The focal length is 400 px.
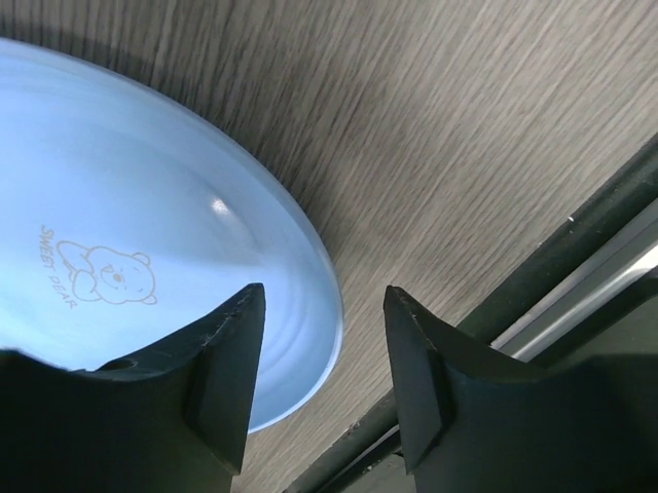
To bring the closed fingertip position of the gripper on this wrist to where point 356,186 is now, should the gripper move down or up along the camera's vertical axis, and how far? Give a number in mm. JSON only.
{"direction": "up", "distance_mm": 40}

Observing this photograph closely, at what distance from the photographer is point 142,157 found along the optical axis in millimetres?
136

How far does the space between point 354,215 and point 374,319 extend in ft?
0.20

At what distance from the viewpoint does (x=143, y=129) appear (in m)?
0.13

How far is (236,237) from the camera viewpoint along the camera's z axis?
0.528ft

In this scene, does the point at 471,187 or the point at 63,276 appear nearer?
the point at 471,187

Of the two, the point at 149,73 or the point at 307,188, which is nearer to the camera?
the point at 149,73

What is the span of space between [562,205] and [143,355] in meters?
0.15

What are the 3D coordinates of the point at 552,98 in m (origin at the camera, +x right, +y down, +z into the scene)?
(0.072, -0.048, 0.129)

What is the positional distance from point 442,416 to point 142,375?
0.177ft

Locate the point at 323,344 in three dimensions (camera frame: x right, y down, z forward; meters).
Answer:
(-0.003, 0.041, 0.169)

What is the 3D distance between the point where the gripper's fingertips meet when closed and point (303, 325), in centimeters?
3.8

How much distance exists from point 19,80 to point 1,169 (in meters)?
0.04

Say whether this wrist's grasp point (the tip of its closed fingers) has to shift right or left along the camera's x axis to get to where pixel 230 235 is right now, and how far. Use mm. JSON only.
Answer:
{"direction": "left", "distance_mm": 37}

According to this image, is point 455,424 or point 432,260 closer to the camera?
point 455,424

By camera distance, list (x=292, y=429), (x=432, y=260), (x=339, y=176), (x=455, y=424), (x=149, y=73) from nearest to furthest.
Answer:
(x=455, y=424)
(x=149, y=73)
(x=339, y=176)
(x=432, y=260)
(x=292, y=429)

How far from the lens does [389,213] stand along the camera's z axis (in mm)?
155

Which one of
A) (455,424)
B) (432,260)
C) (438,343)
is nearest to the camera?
(455,424)

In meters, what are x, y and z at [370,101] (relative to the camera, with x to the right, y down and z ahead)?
(0.013, -0.046, 0.128)

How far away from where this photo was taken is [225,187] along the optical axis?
0.455 ft

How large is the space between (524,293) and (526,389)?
6.78 inches

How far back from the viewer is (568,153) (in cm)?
14.0

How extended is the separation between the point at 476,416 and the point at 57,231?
166 millimetres

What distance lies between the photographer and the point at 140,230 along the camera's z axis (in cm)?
15.8

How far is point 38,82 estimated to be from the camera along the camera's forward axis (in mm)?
115

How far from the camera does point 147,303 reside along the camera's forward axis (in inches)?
7.22

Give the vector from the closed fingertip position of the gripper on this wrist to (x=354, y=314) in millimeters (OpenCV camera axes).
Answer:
(14, 15, 41)
